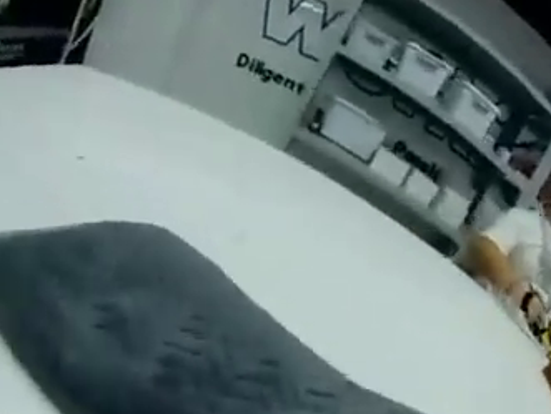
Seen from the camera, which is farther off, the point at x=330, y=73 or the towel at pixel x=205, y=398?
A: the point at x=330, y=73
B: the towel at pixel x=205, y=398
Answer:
A
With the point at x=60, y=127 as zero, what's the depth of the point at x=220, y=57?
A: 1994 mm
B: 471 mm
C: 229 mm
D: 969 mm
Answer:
A
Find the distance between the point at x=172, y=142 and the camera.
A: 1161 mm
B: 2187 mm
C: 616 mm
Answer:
C
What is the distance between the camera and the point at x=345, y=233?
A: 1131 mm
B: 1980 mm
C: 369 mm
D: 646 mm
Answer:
D
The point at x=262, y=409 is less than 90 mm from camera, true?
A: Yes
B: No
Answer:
B
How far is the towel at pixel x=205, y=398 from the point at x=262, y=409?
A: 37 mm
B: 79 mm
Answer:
A
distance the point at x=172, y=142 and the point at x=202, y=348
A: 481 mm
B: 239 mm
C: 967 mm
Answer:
A
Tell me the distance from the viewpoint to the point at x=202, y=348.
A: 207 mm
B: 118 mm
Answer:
A
